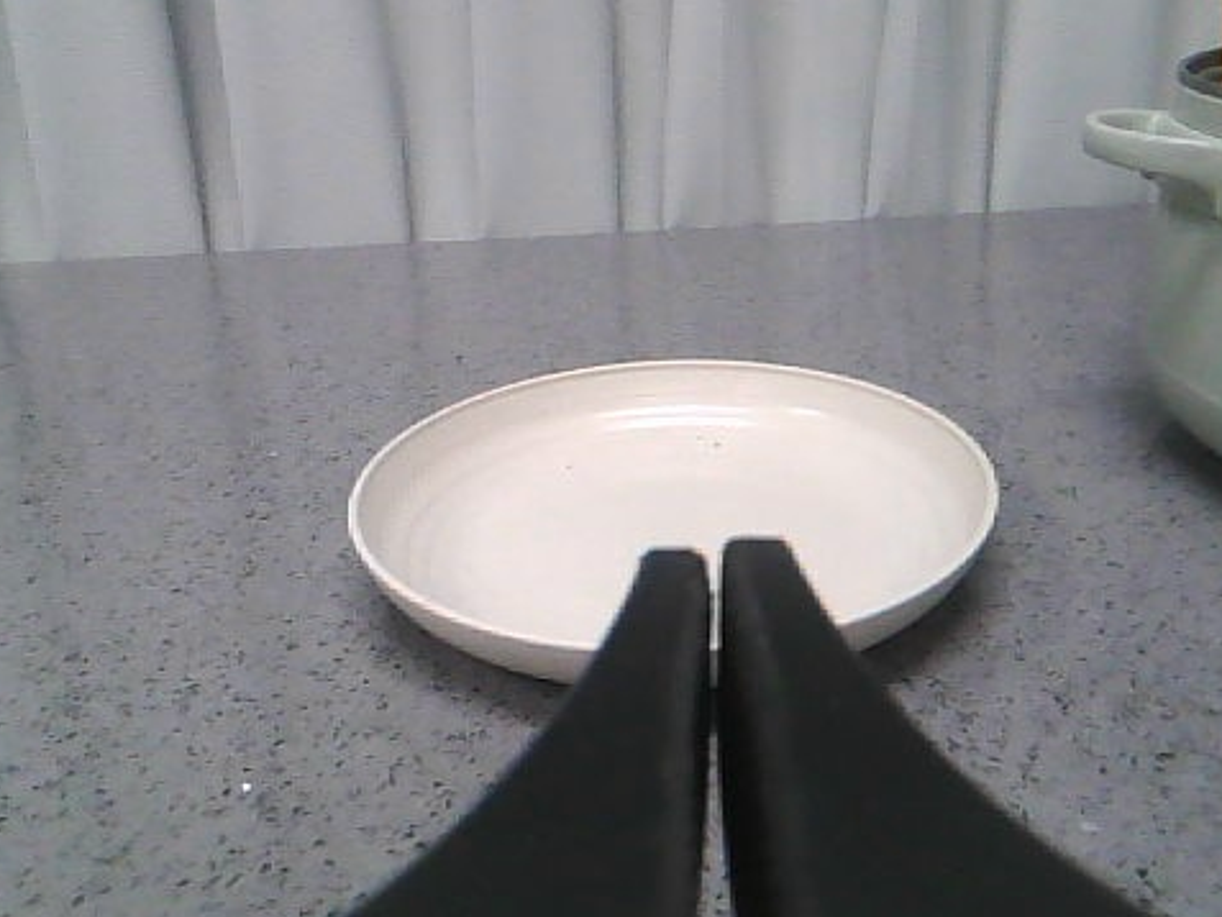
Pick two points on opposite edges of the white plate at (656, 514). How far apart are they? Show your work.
Real size ≈ 19.1 cm
Edge pixels: (357, 549), (994, 476)
Size in pixels = √((994 - 357)² + (549 - 476)²) = 641 px
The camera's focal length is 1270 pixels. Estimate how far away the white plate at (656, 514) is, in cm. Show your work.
Depth = focal length × real size / size in pixels = 1270 × 19.1 / 641 = 37.8 cm
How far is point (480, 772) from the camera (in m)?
0.306
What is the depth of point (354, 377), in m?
0.567
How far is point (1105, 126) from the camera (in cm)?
41.7
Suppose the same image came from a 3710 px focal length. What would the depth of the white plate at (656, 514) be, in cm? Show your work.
Depth = focal length × real size / size in pixels = 3710 × 19.1 / 641 = 110.5 cm
